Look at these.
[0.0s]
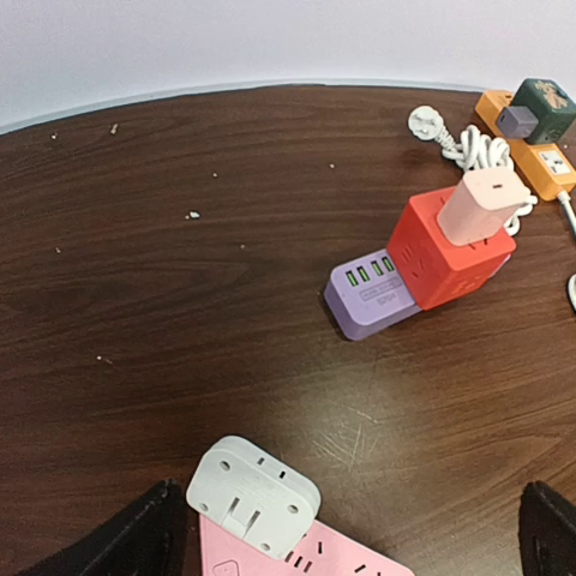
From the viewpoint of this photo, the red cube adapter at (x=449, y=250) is 24.3cm away.
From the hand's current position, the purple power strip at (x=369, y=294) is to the right.
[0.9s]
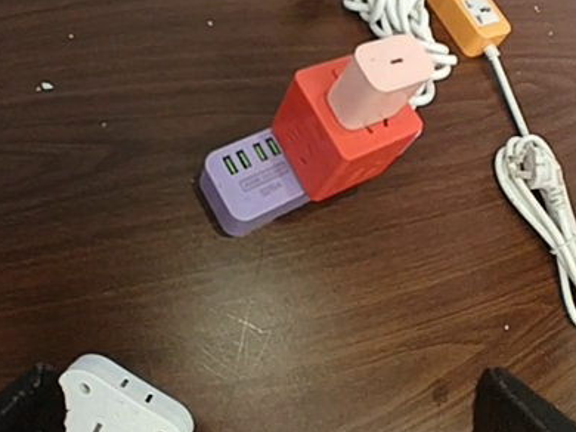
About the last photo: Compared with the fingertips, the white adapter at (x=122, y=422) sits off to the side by 6.4cm to the left.
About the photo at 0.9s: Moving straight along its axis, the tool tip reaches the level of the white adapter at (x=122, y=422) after 6.0cm.
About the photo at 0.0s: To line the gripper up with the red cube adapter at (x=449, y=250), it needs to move 5.9cm to the right.
